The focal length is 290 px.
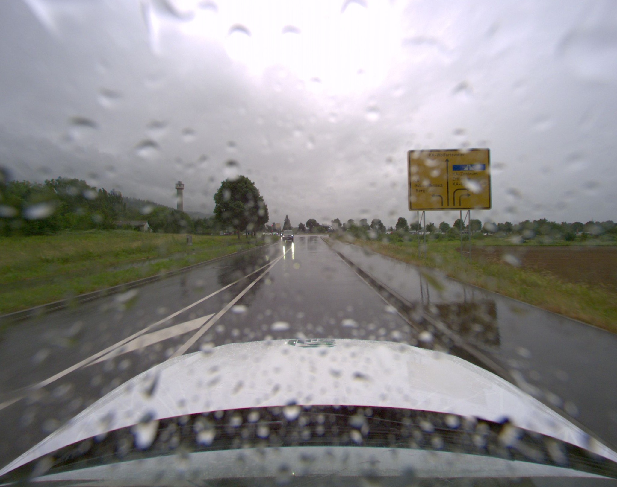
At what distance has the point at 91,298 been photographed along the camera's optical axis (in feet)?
25.9

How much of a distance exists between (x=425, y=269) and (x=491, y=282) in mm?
3169

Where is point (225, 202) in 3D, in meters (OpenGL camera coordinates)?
(-13.83, 6.73, -47.99)

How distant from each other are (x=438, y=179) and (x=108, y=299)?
1263 centimetres

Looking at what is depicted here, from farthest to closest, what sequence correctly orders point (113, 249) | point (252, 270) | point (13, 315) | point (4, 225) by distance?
1. point (4, 225)
2. point (113, 249)
3. point (252, 270)
4. point (13, 315)

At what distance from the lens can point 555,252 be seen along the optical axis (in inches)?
2197

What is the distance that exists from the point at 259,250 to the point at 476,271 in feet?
86.3

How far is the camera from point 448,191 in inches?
503

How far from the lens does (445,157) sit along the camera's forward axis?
12685 millimetres

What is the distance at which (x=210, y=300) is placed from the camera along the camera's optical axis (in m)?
6.66

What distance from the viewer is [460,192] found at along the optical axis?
12.7 metres

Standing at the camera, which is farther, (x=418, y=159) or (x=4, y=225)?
(x=4, y=225)

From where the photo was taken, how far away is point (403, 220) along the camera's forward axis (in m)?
13.2

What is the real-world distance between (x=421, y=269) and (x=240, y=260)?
1696cm

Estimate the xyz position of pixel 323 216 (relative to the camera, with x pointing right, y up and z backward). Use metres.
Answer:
(3.77, 6.79, -71.18)

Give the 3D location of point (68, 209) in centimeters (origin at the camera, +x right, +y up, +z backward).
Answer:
(-6543, 921, -7839)

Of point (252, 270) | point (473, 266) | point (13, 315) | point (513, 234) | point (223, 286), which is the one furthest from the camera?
point (513, 234)

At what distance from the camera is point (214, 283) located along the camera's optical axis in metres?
8.92

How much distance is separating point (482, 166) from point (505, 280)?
325 inches

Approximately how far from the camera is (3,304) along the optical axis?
249 inches

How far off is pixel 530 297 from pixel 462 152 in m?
9.21

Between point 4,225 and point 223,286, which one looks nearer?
point 223,286

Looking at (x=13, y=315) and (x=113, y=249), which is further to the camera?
(x=113, y=249)
